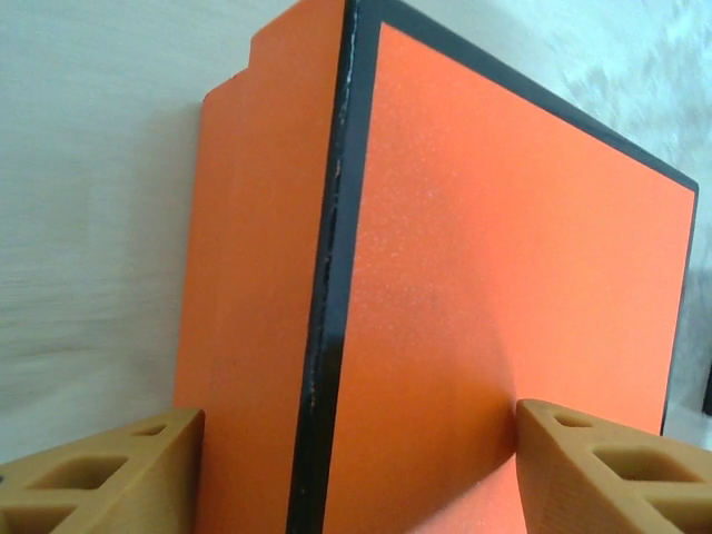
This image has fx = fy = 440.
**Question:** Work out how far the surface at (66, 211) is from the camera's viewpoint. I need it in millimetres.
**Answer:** roughly 98 mm

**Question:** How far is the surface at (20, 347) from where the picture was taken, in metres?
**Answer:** roughly 0.096 m

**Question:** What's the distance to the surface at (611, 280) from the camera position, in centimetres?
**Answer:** roughly 11.4 cm

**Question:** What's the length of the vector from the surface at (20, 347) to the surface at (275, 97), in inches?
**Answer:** roughly 3.1 in

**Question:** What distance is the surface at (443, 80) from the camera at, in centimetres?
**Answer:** roughly 7.4 cm

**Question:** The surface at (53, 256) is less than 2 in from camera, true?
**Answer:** nope

